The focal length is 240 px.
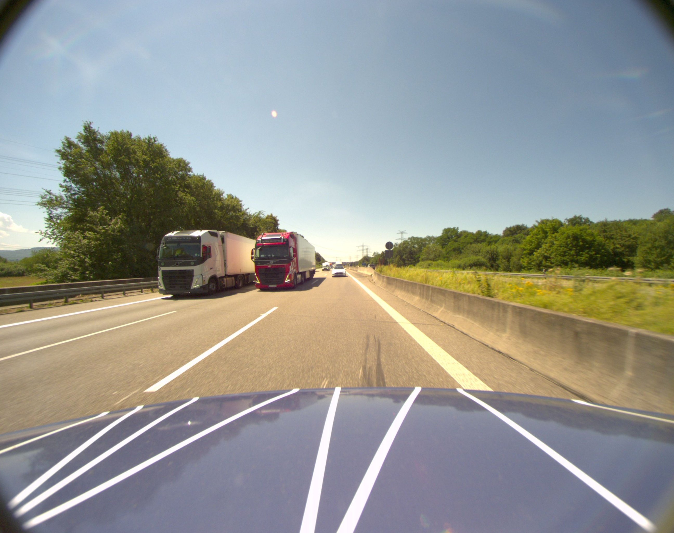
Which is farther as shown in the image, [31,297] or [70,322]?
[31,297]

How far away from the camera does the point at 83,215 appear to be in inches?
843

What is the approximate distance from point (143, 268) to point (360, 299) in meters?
21.8

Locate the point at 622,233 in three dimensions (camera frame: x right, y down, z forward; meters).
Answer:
(47.08, -5.88, 39.24)

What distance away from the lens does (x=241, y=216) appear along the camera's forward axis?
37810 mm

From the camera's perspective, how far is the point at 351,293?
43.3 feet

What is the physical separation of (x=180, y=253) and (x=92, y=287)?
19.4ft

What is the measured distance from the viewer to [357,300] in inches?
427

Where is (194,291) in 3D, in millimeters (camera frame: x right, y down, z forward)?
(-7813, 1183, 12820)

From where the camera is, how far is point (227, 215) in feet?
119

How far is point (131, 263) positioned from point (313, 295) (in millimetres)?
18498

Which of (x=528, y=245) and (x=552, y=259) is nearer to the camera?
(x=552, y=259)

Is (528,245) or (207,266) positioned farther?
(528,245)

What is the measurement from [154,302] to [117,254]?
12421 mm

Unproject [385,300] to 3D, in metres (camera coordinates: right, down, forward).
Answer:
(2.09, 1.40, 10.60)

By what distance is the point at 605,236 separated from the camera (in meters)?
41.0

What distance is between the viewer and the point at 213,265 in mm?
14092

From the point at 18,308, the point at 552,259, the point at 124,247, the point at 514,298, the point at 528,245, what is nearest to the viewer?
the point at 514,298

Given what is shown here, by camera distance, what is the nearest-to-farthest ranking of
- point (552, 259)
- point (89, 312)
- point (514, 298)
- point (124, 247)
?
point (514, 298) → point (89, 312) → point (124, 247) → point (552, 259)

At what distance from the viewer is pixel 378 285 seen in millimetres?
16711

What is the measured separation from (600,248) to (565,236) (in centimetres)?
474

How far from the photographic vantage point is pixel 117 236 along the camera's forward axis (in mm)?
19964

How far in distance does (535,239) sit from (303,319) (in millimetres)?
58272
